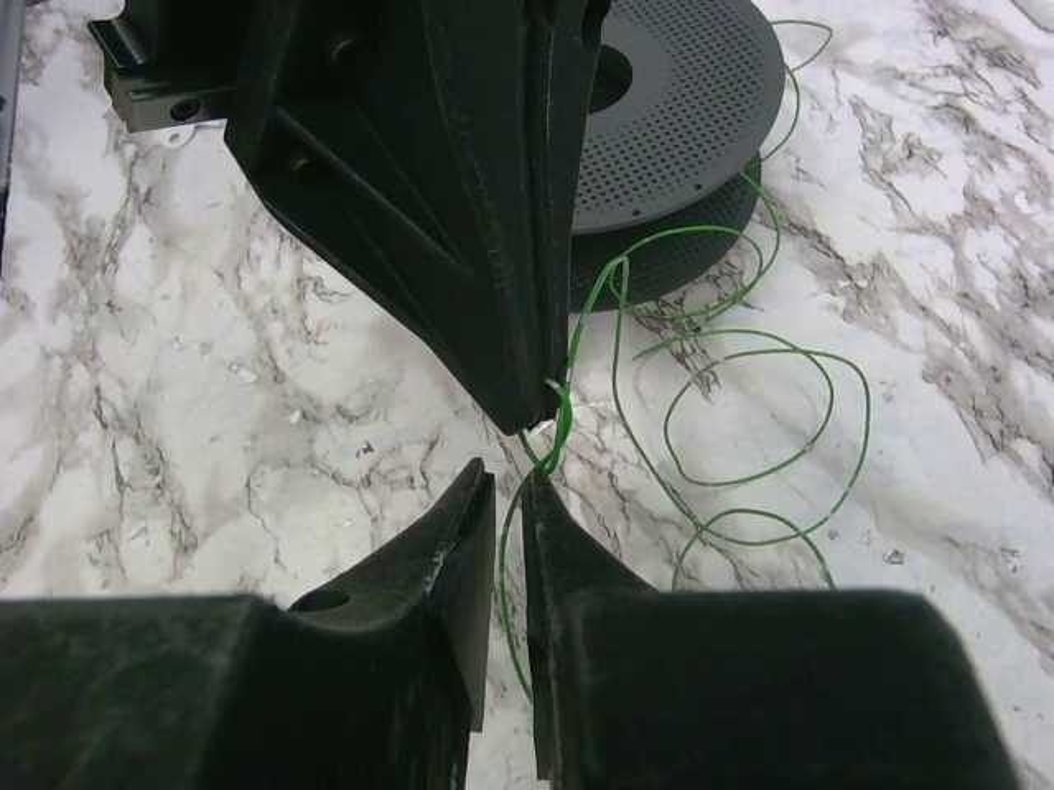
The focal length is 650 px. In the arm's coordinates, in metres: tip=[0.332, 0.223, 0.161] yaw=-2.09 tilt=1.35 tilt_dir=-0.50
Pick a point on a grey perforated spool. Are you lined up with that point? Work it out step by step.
Grey perforated spool: pixel (697, 111)
Spot straight below the gripper: (556, 601)
Error right in the image: about 0.079 m
Error up in the image: about 0.207 m
Image right, in the arm's axes = (cos(yaw), sin(yaw)) = (cos(-2.09), sin(-2.09)) = (-0.496, -0.868)
Image up, in the arm's axes = (-sin(yaw), cos(yaw)) = (0.868, -0.496)
Move = error right * image right + error up * image up = 0.079 * (-0.496, -0.868) + 0.207 * (0.868, -0.496) = (0.140, -0.171) m
Target = tip + move = (0.332, 0.223) + (0.140, -0.171) = (0.472, 0.052) m
Distance to move = sqrt(0.140^2 + (-0.171)^2) = 0.221 m
Lined up (within 0.02 m)? 0.221 >= 0.02, so no
